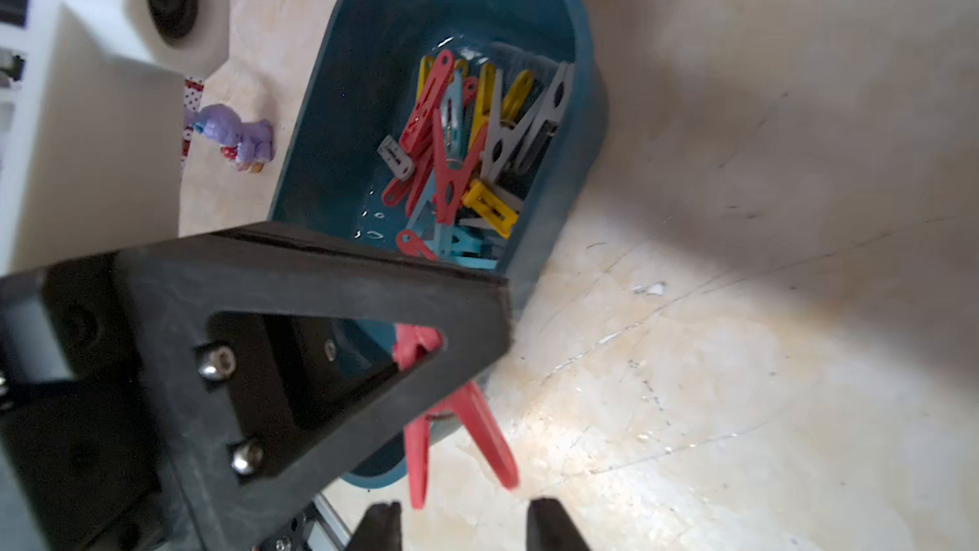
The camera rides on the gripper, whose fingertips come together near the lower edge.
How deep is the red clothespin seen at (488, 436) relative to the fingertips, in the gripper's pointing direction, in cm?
2.6 cm
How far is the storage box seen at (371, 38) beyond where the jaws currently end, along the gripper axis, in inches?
9.2 in
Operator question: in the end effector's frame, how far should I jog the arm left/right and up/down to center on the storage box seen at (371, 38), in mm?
Left: 58 mm, up: 96 mm
